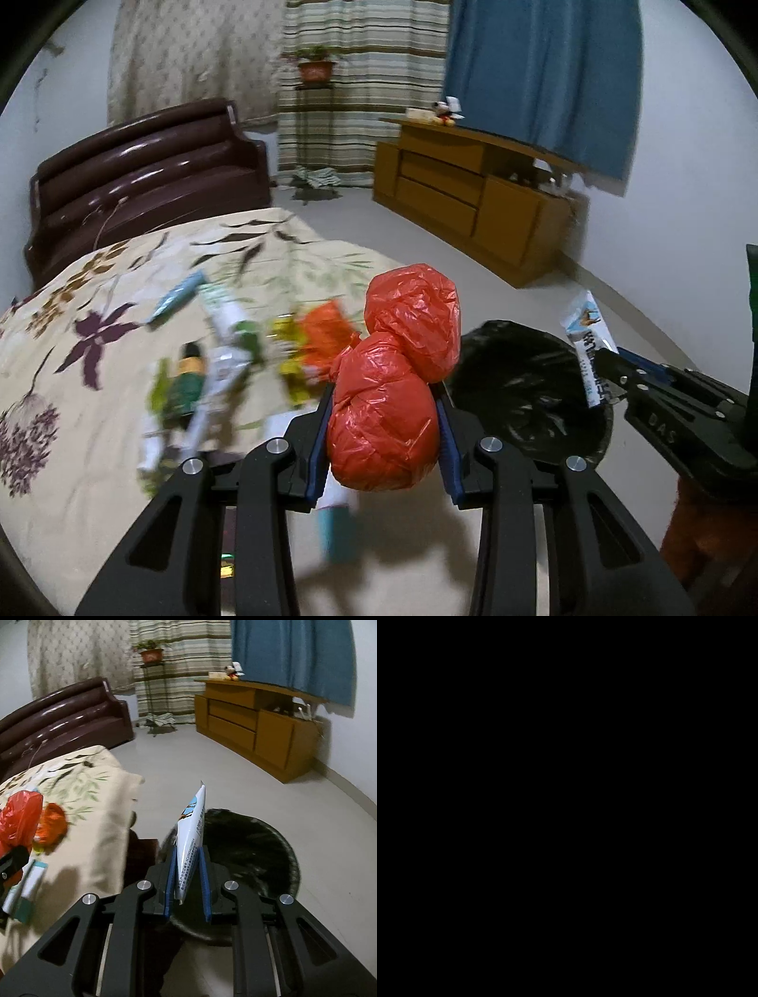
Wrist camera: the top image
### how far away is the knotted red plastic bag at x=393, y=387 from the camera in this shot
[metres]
approx. 0.089 metres

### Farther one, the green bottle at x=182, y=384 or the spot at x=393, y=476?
the green bottle at x=182, y=384

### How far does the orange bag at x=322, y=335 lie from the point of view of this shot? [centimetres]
approx. 18.3 centimetres

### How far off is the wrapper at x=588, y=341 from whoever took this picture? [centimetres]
approx. 17.5 centimetres

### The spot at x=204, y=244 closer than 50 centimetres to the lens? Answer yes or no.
yes

